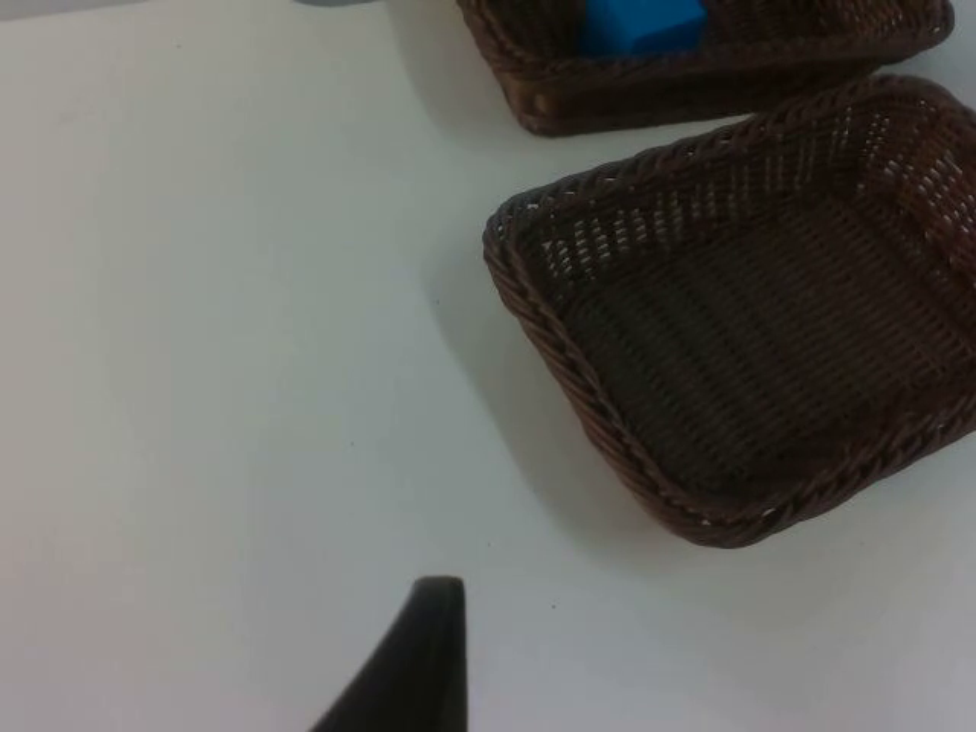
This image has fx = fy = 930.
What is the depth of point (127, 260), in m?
0.475
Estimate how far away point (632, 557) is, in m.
0.422
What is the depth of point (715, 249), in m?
0.505
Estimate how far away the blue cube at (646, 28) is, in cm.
53.5
